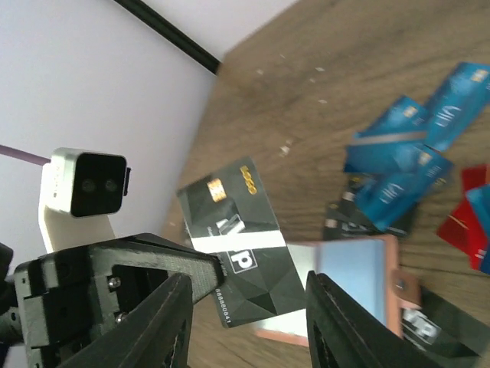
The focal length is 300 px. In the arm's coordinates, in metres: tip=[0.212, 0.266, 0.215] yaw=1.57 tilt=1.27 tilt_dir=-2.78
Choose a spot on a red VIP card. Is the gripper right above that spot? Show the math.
Red VIP card: pixel (475, 176)
Going straight down, the gripper lands at: (473, 360)
Gap right in the image ≈ 0.055 m
Gap up in the image ≈ 0.124 m
Image right, in the arm's axes = (cos(yaw), sin(yaw)) = (cos(1.57), sin(1.57)) = (0.001, 1.000)
Image up, in the arm's axes = (-sin(yaw), cos(yaw)) = (-1.000, 0.001)
Move = gap right × image right + gap up × image up = 0.055 × (0.001, 1.000) + 0.124 × (-1.000, 0.001) = (-0.124, 0.055) m
New position = tip + move = (0.212, 0.266) + (-0.124, 0.055) = (0.088, 0.321) m
Distance to move = √((-0.124)² + 0.055²) = 0.136 m
Lined up (within 0.02 m)? 0.136 ≥ 0.02, so no
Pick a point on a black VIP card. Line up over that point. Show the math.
Black VIP card: pixel (452, 337)
Going straight down, the gripper lands at: (473, 360)
Gap right in the image ≈ -0.007 m
Gap up in the image ≈ 0.014 m
Image right, in the arm's axes = (cos(yaw), sin(yaw)) = (cos(1.57), sin(1.57)) = (0.001, 1.000)
Image up, in the arm's axes = (-sin(yaw), cos(yaw)) = (-1.000, 0.001)
Move = gap right × image right + gap up × image up = -0.007 × (0.001, 1.000) + 0.014 × (-1.000, 0.001) = (-0.014, -0.007) m
New position = tip + move = (0.212, 0.266) + (-0.014, -0.007) = (0.198, 0.259) m
Distance to move = √((-0.014)² + (-0.007)²) = 0.016 m
Lined up to begin with (within 0.02 m)? 0.016 < 0.02, so yes
